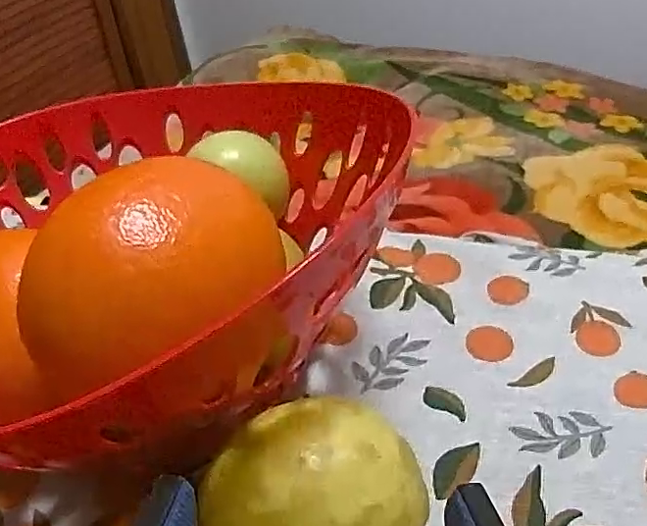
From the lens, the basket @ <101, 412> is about 125 millimetres away.
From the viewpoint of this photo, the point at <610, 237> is 735 millimetres away.
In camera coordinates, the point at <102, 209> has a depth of 148 millimetres.
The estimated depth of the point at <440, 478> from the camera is 199 millimetres.
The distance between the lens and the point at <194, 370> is 129 millimetres.
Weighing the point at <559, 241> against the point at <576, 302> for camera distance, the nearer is the point at <576, 302>.
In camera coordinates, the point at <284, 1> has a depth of 2148 millimetres.
